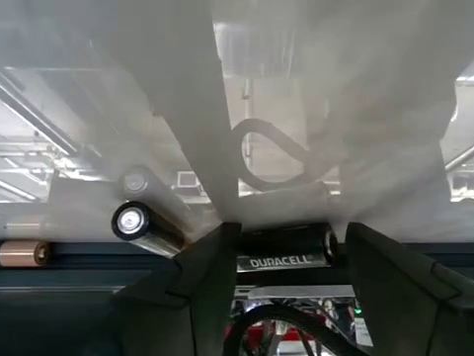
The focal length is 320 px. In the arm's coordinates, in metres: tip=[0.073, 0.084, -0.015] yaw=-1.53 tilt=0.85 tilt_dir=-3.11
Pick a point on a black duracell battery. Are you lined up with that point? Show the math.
Black duracell battery: pixel (282, 261)
Spot straight below the gripper: (292, 237)
Error right in the image: about -0.003 m
Error up in the image: about -0.003 m
Image right, in the arm's axes = (cos(yaw), sin(yaw)) = (cos(-1.53), sin(-1.53)) = (0.041, -0.999)
Image up, in the arm's axes = (-sin(yaw), cos(yaw)) = (0.999, 0.041)
Move = error right * image right + error up * image up = -0.003 * (0.041, -0.999) + (-0.003) * (0.999, 0.041) = (-0.003, 0.003) m
New position = tip + move = (0.073, 0.084) + (-0.003, 0.003) = (0.070, 0.087) m
Distance to move = sqrt((-0.003)^2 + 0.003^2) = 0.004 m
Lined up (within 0.02 m)? 0.004 < 0.02, so yes
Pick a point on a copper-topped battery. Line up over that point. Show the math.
Copper-topped battery: pixel (17, 254)
Spot straight below the gripper: (292, 237)
Error right in the image: about -0.104 m
Error up in the image: about -0.014 m
Image right, in the arm's axes = (cos(yaw), sin(yaw)) = (cos(-1.53), sin(-1.53)) = (0.041, -0.999)
Image up, in the arm's axes = (-sin(yaw), cos(yaw)) = (0.999, 0.041)
Move = error right * image right + error up * image up = -0.104 * (0.041, -0.999) + (-0.014) * (0.999, 0.041) = (-0.018, 0.103) m
New position = tip + move = (0.073, 0.084) + (-0.018, 0.103) = (0.055, 0.187) m
Distance to move = sqrt((-0.018)^2 + 0.103^2) = 0.105 m
Lined up before moving (within 0.02 m)? 0.105 >= 0.02, so no
